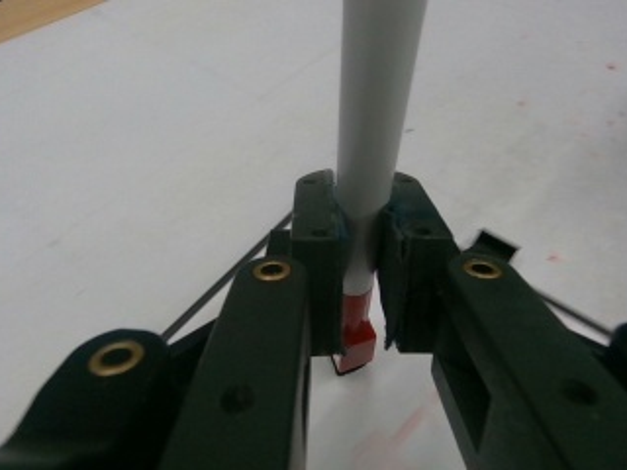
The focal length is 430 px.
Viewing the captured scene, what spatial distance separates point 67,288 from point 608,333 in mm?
194

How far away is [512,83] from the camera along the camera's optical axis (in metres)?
0.239

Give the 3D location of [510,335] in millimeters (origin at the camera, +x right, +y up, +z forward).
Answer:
(28, -14, 59)

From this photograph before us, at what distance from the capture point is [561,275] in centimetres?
16.1

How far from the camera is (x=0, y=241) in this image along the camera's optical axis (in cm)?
17.1

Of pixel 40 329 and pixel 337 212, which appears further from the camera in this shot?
pixel 40 329

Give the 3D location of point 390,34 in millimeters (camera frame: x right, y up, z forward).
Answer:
(12, 31, 65)

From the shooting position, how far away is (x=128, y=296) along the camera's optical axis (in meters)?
0.156

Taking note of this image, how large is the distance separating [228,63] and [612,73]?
0.748ft

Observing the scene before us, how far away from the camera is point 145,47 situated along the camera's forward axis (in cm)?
25.6

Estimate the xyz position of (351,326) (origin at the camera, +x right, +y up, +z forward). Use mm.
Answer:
(10, -24, 113)

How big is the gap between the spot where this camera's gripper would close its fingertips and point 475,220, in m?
0.092

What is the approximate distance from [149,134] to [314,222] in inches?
6.02

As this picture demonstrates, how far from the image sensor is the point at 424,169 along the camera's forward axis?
0.196 metres

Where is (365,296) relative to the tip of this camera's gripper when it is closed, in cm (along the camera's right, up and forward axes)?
(0.4, -2.0, 0.2)

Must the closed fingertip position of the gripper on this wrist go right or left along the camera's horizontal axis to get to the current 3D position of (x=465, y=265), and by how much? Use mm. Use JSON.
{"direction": "right", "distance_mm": 18}

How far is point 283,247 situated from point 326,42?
21.0 centimetres

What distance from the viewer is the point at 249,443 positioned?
0.046 meters

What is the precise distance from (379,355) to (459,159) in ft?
0.355

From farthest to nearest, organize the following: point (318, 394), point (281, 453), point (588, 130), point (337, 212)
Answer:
1. point (588, 130)
2. point (318, 394)
3. point (337, 212)
4. point (281, 453)

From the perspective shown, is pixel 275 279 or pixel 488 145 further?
pixel 488 145

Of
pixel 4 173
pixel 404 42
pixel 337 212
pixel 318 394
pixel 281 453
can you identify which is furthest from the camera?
pixel 4 173

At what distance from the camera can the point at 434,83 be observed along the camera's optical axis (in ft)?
0.781

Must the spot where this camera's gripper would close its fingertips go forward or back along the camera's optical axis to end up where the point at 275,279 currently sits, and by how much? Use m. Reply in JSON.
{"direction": "back", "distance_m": 0.033}

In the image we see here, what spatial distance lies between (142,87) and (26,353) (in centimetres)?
14.9

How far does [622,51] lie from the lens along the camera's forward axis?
0.260 metres

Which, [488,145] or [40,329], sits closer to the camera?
[40,329]
